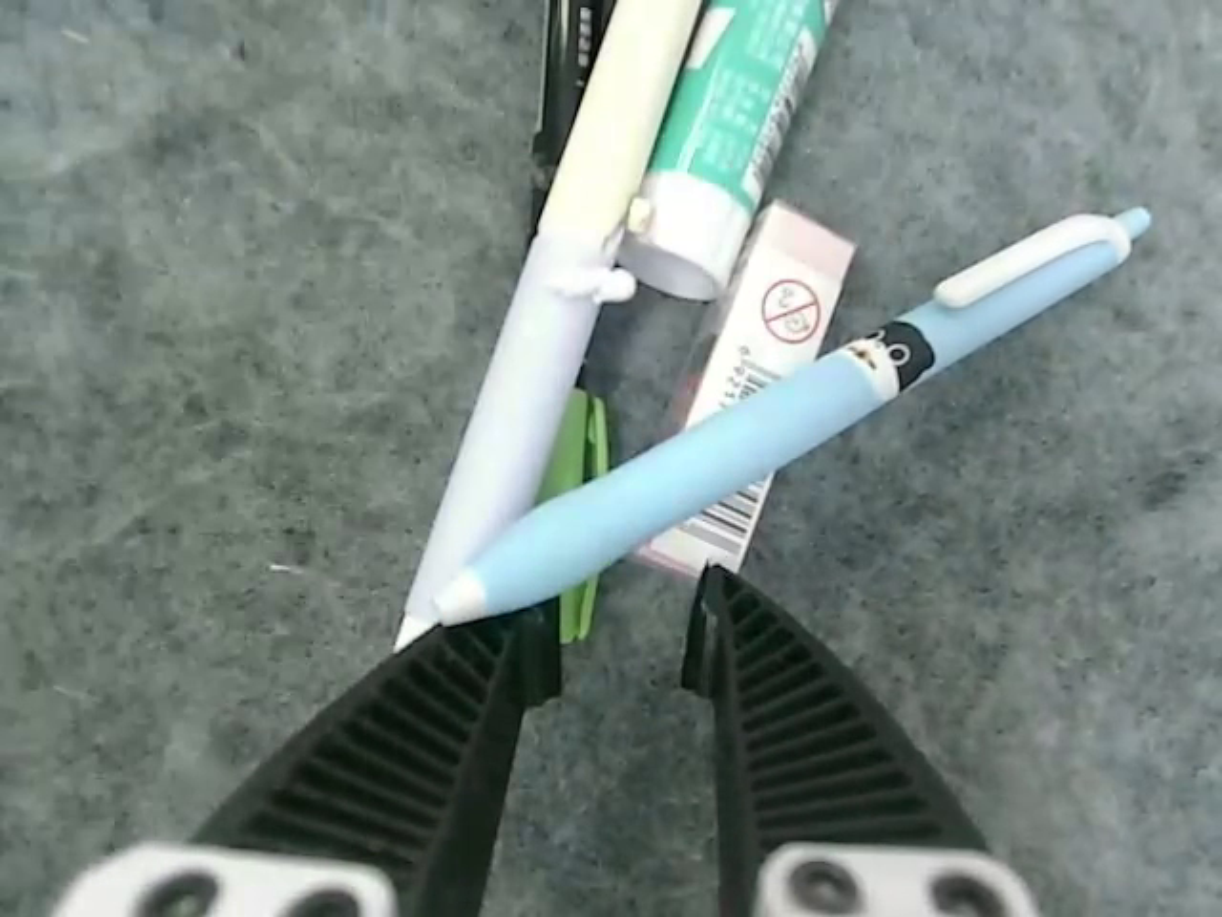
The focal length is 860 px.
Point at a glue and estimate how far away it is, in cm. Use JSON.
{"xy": [737, 115], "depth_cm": 12.7}
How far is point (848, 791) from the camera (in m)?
0.086
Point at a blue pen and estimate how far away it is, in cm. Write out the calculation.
Pixel: (802, 411)
Edge pixels: (775, 383), (811, 448)
Span in the image = √((811 - 775)² + (448 - 383)²) = 74 px
Actual span ≈ 1.1 cm
Distance = focal length · actual span / span in the image = 860 · 1.1 / 74 = 12.8 cm
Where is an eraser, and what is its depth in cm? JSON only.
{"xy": [785, 287], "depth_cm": 12.9}
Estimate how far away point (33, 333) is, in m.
0.127
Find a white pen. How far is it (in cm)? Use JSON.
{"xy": [537, 363], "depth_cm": 11.7}
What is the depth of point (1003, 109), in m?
0.155
